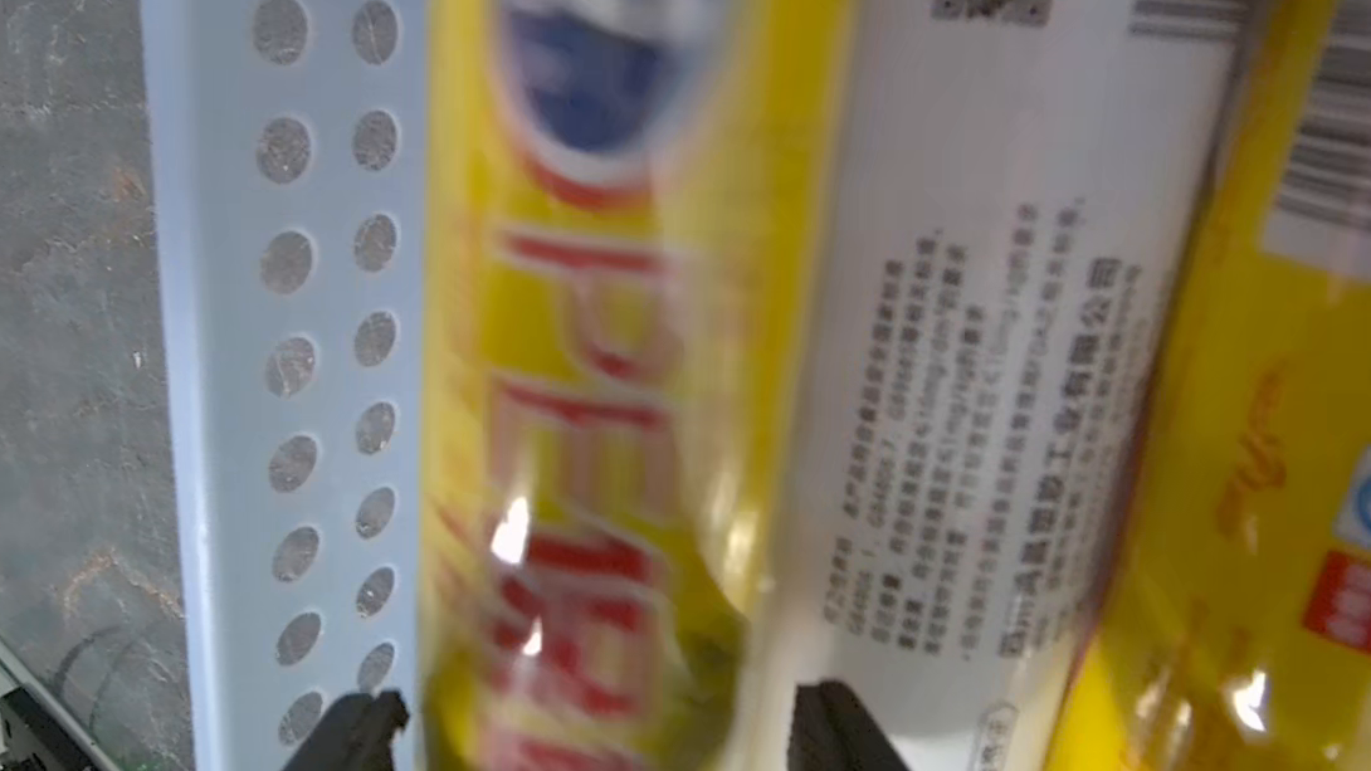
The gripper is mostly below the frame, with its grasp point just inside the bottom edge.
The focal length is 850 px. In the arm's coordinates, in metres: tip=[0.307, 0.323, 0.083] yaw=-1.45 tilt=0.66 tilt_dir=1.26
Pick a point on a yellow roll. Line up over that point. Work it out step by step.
Yellow roll: at (572, 331)
Where the gripper would land: (589, 762)
Error right in the picture ≈ 0.003 m
Error up in the picture ≈ 0.048 m
Picture right, in the arm's axes = (cos(yaw), sin(yaw)) = (cos(-1.45), sin(-1.45)) = (0.121, -0.993)
Picture up, in the arm's axes = (-sin(yaw), cos(yaw)) = (0.993, 0.121)
Move = error right × picture right + error up × picture up = 0.003 × (0.121, -0.993) + 0.048 × (0.993, 0.121) = (0.048, 0.003) m
Target = tip + move = (0.307, 0.323) + (0.048, 0.003) = (0.355, 0.326) m
Distance to move = √(0.048² + 0.003²) = 0.048 m
Already lined up (within 0.02 m)? 0.048 ≥ 0.02, so no
